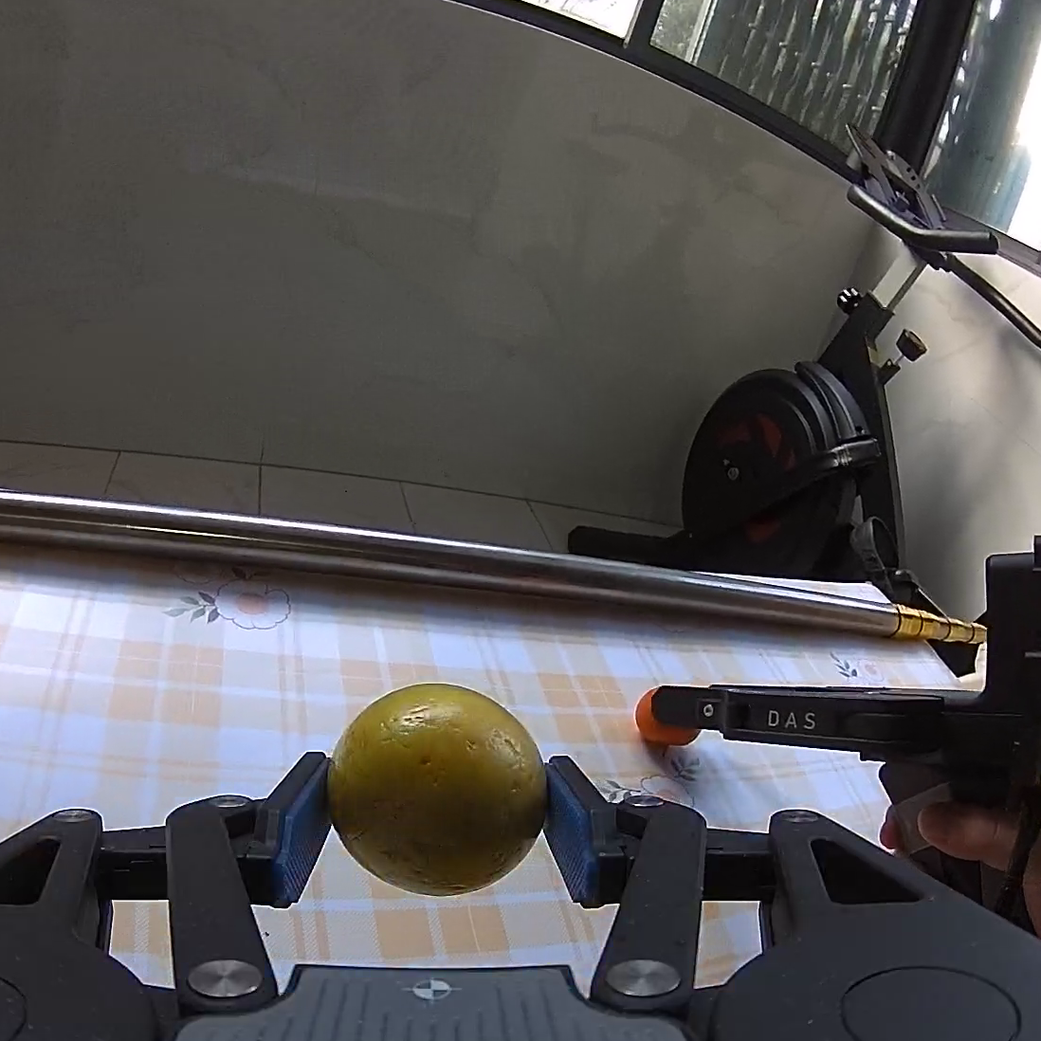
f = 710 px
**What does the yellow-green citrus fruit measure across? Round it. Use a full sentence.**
The yellow-green citrus fruit is roughly 0.04 metres across.

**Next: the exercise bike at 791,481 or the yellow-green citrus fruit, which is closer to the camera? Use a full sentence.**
Of the two, the exercise bike at 791,481 and the yellow-green citrus fruit, the one nearest the camera is the yellow-green citrus fruit.

